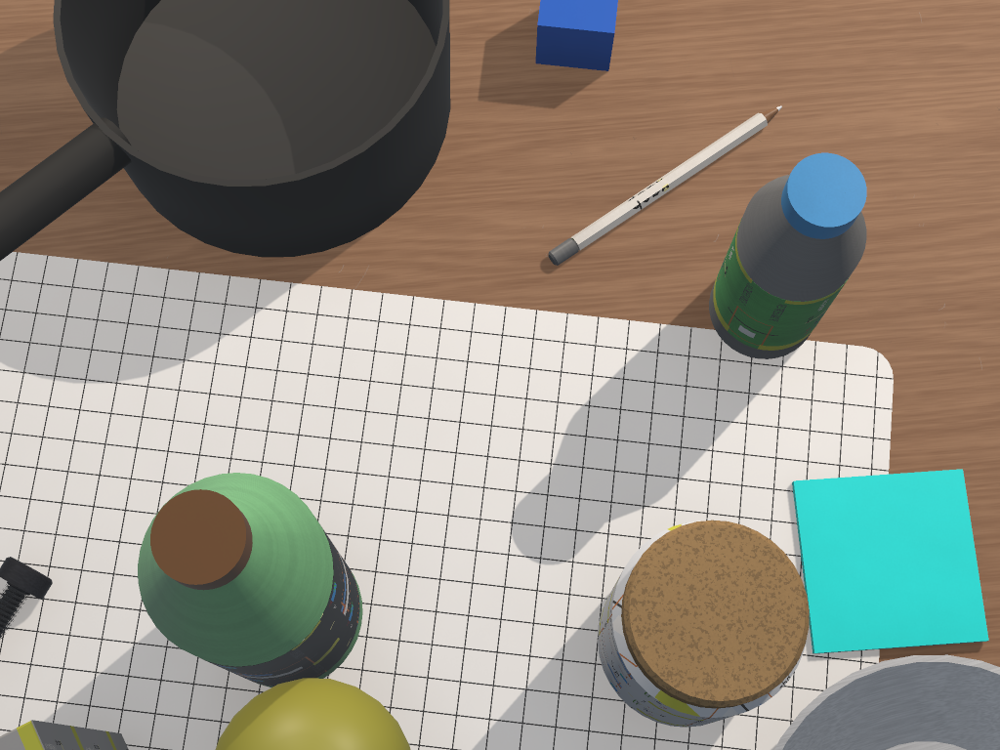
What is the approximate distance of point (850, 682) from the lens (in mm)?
655

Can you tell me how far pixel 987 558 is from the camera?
69.5cm

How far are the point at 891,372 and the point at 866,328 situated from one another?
0.024 meters

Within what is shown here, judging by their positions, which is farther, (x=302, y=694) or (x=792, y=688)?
(x=792, y=688)

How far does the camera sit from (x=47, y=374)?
71.5cm

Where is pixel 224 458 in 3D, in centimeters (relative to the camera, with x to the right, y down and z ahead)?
(-12.6, 3.8, 70.4)

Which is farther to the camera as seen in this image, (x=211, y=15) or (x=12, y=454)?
(x=211, y=15)

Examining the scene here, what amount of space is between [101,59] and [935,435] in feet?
1.392

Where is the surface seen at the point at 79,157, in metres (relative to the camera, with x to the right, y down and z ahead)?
(-0.174, -0.090, 0.640)

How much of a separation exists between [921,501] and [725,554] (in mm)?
159

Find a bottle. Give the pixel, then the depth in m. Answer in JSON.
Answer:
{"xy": [249, 581], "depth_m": 0.506}

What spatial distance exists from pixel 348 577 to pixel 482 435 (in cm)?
11.1

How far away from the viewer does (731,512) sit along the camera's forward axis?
698mm

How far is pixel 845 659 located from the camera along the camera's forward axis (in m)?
0.681

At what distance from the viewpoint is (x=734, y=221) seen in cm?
73.7

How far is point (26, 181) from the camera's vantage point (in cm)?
63.3

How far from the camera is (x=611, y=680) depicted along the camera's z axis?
2.158 feet

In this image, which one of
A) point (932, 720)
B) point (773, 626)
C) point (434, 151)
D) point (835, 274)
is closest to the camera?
point (773, 626)
